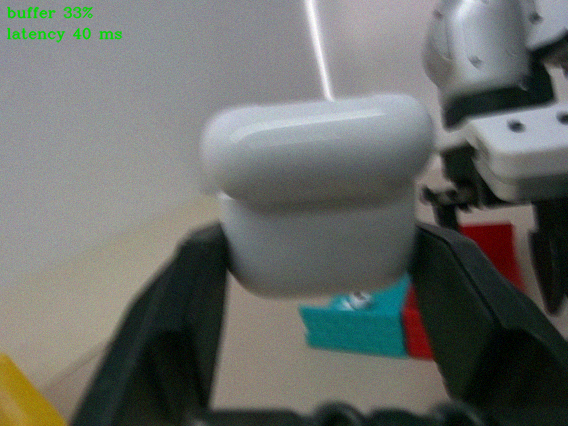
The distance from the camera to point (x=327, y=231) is 3 inches.
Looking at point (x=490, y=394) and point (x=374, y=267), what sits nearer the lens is point (x=490, y=394).
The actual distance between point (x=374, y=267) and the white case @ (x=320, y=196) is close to 1 inch.
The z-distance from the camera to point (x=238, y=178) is 3 inches.
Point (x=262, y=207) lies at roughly 3 inches from the camera.
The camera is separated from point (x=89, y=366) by 12 inches.
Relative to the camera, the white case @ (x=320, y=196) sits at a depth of 3 inches.
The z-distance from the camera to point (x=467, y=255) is 3 inches.
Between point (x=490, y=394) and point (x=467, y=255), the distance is 1 inch.
